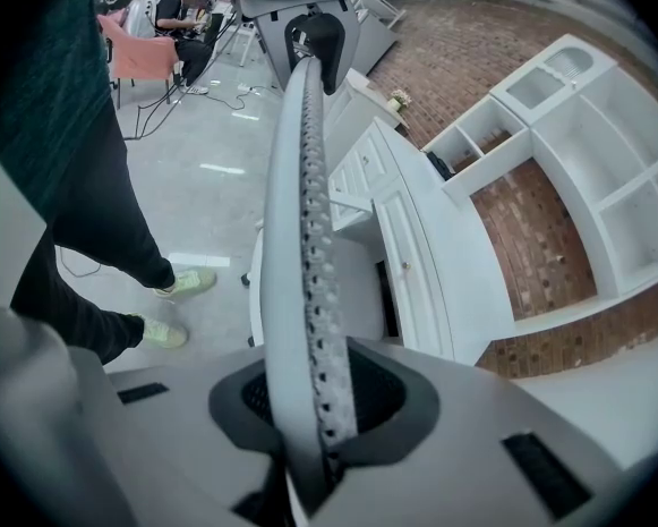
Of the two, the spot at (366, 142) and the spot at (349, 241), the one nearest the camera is the spot at (366, 142).
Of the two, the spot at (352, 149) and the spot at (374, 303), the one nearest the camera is the spot at (352, 149).
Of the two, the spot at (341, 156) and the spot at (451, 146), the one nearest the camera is the spot at (451, 146).
